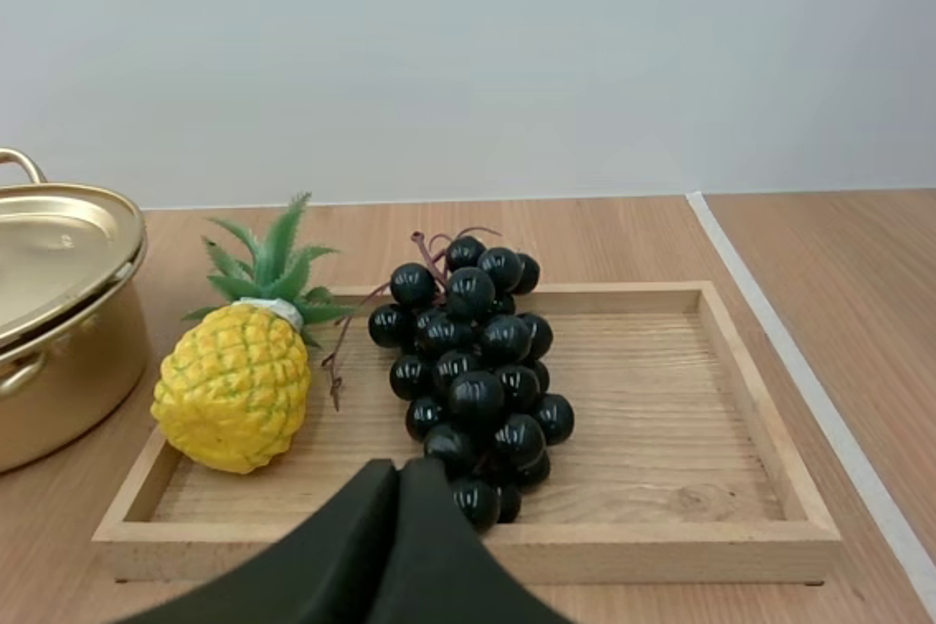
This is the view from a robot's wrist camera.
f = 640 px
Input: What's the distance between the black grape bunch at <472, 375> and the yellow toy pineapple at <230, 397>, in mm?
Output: 89
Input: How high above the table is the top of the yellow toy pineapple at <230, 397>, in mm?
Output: 67
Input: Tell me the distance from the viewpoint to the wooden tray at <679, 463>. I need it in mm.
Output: 265
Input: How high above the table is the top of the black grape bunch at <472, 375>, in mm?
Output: 70
